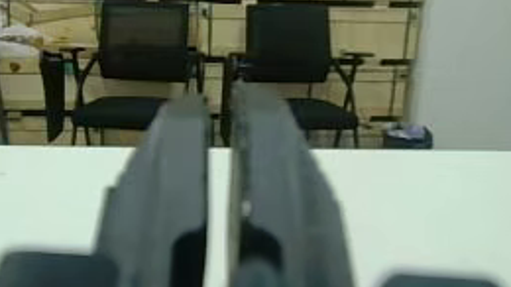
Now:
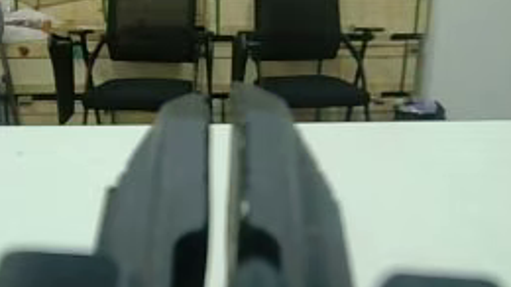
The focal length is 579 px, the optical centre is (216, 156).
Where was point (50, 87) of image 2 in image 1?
[40, 103]
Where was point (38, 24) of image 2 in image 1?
[30, 40]
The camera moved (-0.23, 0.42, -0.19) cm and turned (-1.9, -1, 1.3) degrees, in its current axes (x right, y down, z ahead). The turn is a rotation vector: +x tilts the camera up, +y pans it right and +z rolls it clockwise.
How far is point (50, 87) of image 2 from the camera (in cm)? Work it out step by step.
In image 1: (40, 103)
Lens distortion: small
Corrected for the turn = (40, 103) rotated by (1.9, 1, -1.3) degrees = (49, 88)
Shift in x = 49 - 50 = -1 px, too small to triangulate
Depth ~ 283.1 cm
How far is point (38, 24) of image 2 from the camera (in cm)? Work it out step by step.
In image 1: (30, 40)
Lens distortion: small
Corrected for the turn = (30, 40) rotated by (1.9, 1, -1.3) degrees = (37, 25)
Shift in x = 37 - 38 = -1 px, too small to triangulate
Depth ~ 275.5 cm
